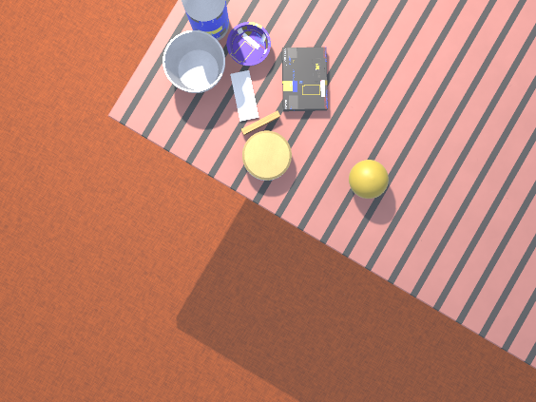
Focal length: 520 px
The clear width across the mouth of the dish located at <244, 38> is 68 mm.
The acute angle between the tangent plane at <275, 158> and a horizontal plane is 0 degrees.
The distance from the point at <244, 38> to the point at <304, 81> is 132 mm.
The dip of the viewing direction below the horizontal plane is 89 degrees.
